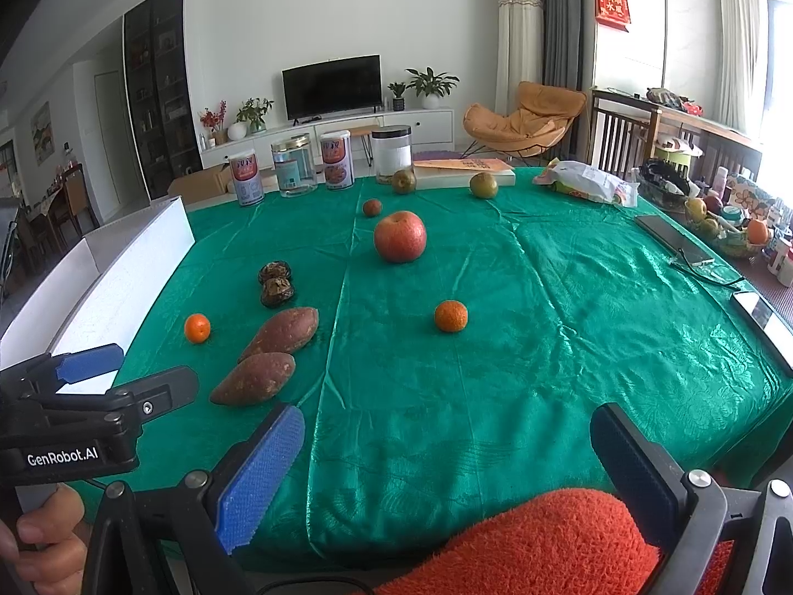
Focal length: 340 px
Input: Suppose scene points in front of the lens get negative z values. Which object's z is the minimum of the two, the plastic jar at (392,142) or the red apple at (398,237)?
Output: The plastic jar
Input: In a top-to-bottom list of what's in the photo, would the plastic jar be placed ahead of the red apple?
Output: Yes
